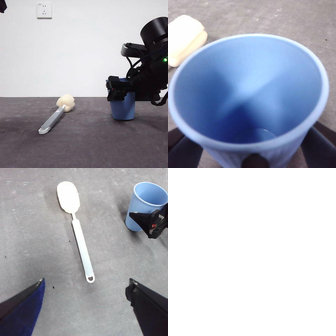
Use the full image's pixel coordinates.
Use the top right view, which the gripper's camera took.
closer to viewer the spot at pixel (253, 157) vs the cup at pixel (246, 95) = the spot at pixel (253, 157)
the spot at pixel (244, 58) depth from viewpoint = 4.5 inches
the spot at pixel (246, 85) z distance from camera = 5.0 inches
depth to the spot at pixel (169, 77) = 8.9 inches
